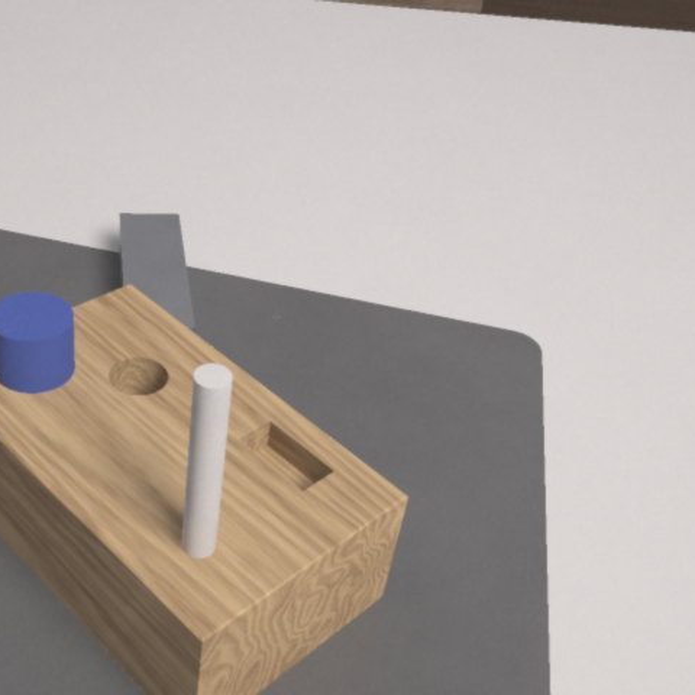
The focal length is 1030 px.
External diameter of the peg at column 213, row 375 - 0.8 centimetres
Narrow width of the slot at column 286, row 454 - 1.1 centimetres
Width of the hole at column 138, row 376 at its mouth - 1.6 centimetres
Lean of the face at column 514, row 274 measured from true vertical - 90 degrees
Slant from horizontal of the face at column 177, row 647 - 90 degrees
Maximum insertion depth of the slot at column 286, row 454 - 0.9 centimetres
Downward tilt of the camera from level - 37 degrees
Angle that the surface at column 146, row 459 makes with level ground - 0 degrees
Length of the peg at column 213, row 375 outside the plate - 4.9 centimetres
